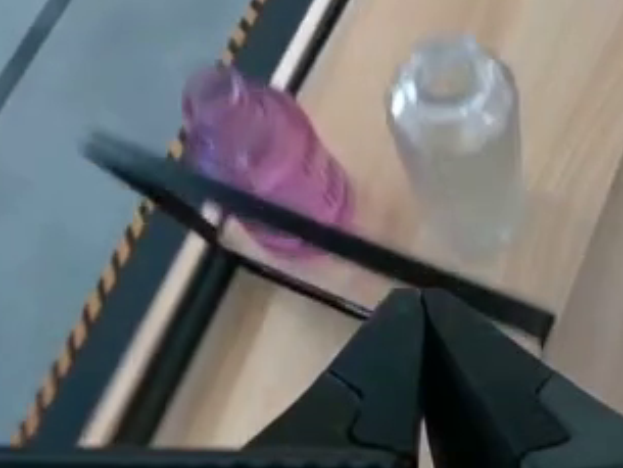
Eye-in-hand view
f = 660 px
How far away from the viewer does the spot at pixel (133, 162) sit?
Somewhere near 272 mm.
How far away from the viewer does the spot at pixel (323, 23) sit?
Somewhere near 463 mm.
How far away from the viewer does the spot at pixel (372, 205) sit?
Somewhere near 378 mm.
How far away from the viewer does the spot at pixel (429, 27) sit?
Somewhere near 408 mm.
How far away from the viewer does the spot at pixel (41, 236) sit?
Somewhere near 1576 mm.
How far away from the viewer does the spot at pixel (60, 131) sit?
Somewhere near 1678 mm.
